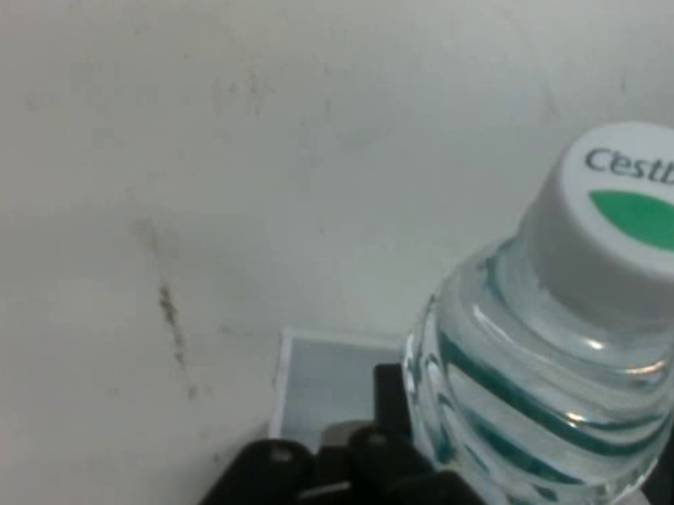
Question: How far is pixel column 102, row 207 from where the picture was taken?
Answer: 41.4 cm.

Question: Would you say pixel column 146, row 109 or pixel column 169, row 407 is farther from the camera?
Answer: Pixel column 146, row 109.

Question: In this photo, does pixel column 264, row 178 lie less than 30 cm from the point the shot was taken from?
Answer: No.

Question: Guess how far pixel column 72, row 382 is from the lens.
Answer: 35.9 cm.

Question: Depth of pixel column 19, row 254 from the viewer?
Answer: 39.3 cm.

